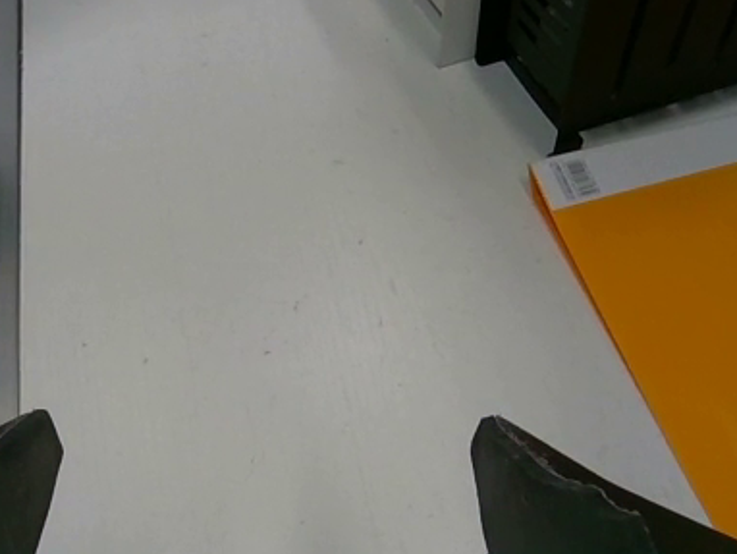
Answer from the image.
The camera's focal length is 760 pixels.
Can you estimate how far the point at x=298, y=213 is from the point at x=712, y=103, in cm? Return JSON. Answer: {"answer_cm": 27.0}
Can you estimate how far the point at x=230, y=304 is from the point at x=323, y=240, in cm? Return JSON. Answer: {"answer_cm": 6.8}
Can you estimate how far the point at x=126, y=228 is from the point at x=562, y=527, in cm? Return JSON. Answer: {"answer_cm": 39.7}
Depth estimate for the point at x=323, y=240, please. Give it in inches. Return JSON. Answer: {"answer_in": 17.5}
